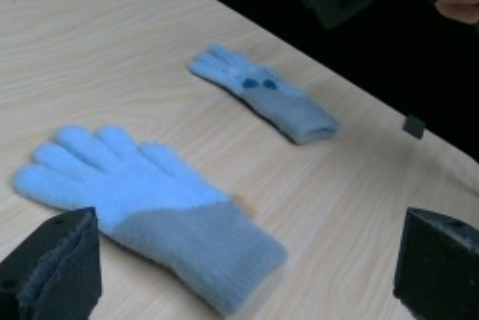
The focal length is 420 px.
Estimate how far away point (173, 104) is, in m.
0.298
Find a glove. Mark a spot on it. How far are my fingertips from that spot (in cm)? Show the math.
Where the fingertips would meet: at (248, 234), depth ≈ 11.4 cm
Glove: at (165, 213), depth ≈ 19.9 cm
Ahead = object depth − fingertip depth = 19.9 − 11.4 = 8.5 cm
Right of the fingertips ≈ -3.2 cm
Down from the fingertips ≈ -0.4 cm
Straight-line distance = √(ahead² + right² + down²) = √(8.5² + (-3.2)² + (-0.4)²) = 9.1 cm
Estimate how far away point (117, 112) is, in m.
0.268
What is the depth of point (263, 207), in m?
0.252
